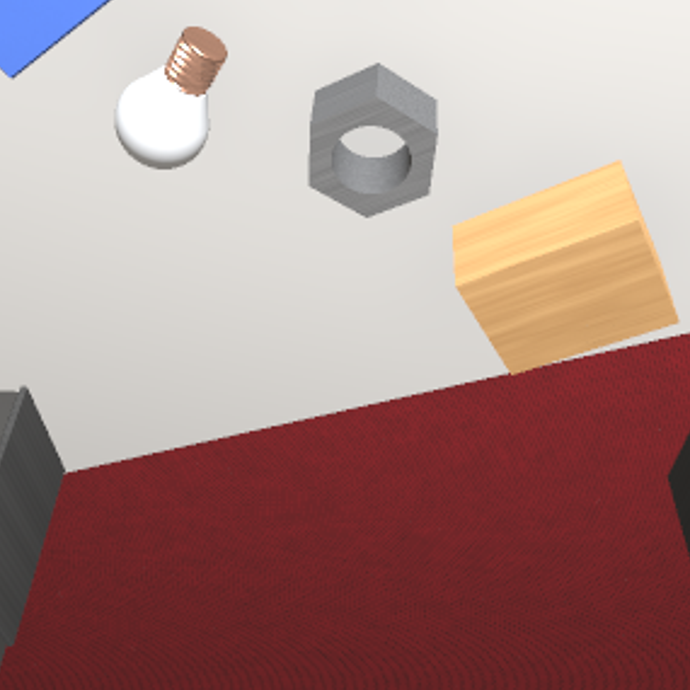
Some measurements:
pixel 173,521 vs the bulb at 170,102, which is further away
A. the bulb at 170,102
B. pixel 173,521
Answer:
B
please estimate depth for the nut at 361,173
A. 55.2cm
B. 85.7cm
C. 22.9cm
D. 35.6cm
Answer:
C
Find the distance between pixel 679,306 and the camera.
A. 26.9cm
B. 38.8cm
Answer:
A
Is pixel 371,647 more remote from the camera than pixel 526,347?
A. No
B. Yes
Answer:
B
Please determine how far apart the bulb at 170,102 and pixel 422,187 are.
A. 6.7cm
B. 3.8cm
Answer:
A
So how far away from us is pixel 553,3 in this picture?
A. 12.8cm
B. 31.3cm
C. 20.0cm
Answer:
C
